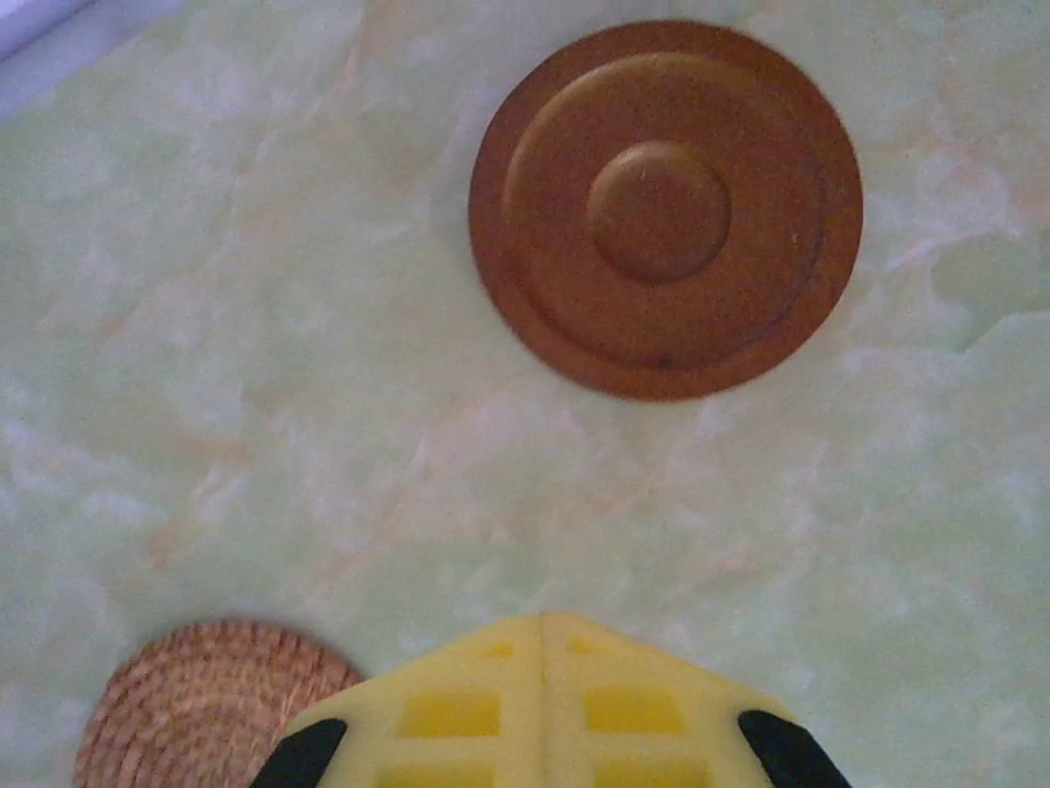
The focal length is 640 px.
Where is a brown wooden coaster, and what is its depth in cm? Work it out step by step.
Location: (665, 209)
Edges: (471, 220), (860, 199)
Span in pixels = √((860 - 471)² + (220 - 199)²) = 390 px
True span ≈ 10.8 cm
Distance from the camera = focal length × true span / span in pixels = 640 × 10.8 / 390 = 17.7 cm
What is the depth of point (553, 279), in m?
0.18
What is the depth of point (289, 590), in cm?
19.7
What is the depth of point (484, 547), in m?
0.19
